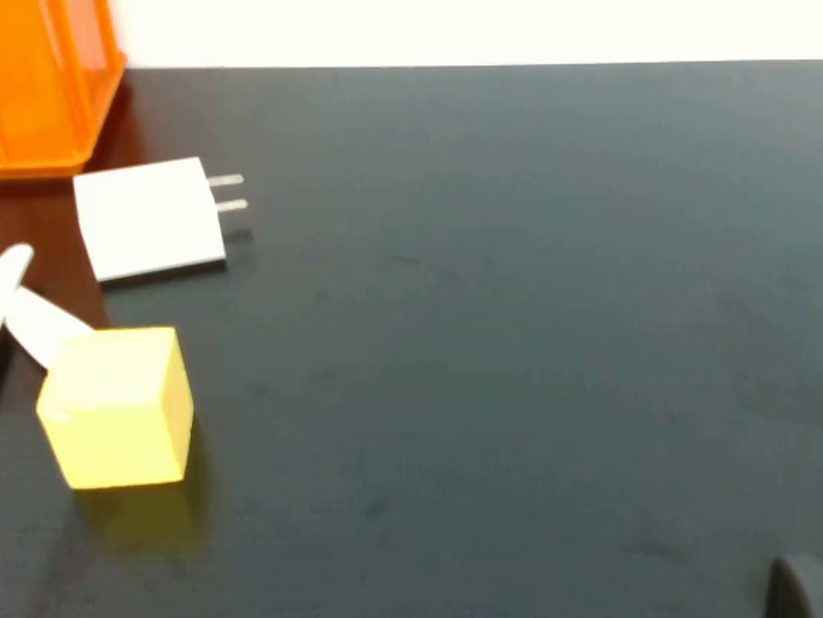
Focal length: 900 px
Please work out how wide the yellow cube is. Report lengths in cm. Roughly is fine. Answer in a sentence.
I'd estimate 5 cm.
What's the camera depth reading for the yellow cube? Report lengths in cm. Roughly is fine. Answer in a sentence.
I'd say 27 cm.
